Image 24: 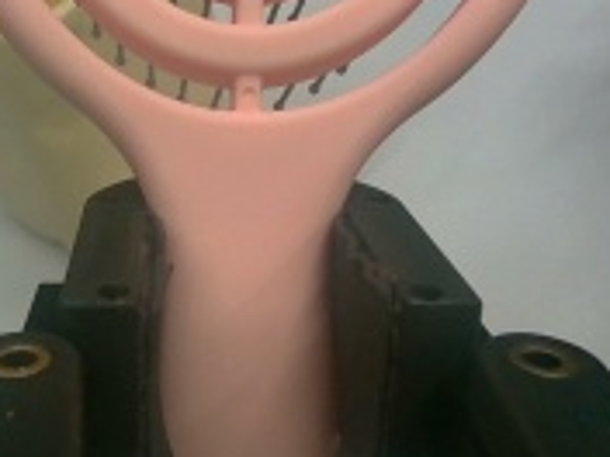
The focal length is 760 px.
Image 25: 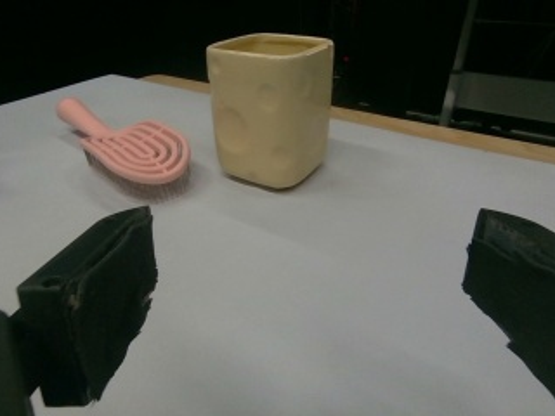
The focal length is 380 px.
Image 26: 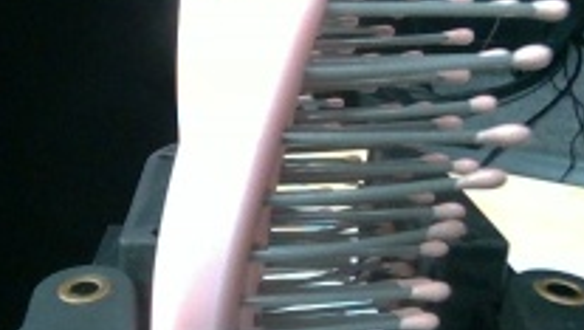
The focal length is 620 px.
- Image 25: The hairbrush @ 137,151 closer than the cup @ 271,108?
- No
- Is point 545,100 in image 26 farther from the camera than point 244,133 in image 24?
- Yes
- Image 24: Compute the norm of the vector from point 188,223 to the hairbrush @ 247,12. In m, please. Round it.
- About 0.02 m
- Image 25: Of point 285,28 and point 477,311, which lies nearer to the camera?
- Point 477,311
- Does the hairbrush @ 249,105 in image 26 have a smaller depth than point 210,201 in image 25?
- Yes
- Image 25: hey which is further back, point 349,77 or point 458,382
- Point 349,77
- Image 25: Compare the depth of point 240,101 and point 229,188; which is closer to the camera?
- Point 240,101
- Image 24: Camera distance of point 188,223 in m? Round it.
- About 0.08 m
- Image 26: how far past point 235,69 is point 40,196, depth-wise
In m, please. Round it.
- About 1.11 m
